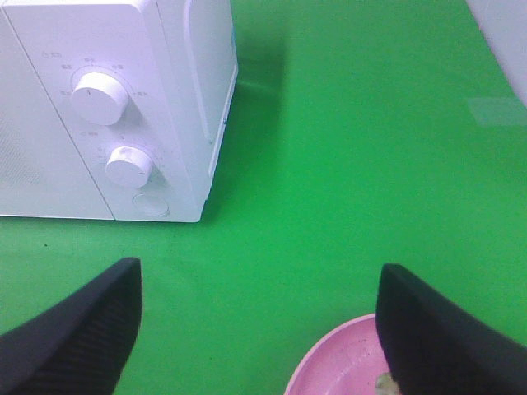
Determine the lateral and vertical displacement of the end effector required to align it with the burger at (384, 383) in the gripper frame.
1: left by 9.5 centimeters, up by 18.7 centimeters
2: right by 9.5 centimeters, up by 18.7 centimeters
3: left by 9.5 centimeters, down by 18.7 centimeters
4: right by 9.5 centimeters, down by 18.7 centimeters
Answer: 4
Is the round button at (151, 203) positioned less than 10 centimeters from the arm's fingertips?
1: No
2: Yes
Answer: 1
Given the gripper's current pointing direction, how far ahead of the fingertips is the burger at (384, 383)?
1: 28.6 centimeters
2: 14.0 centimeters
Answer: 2
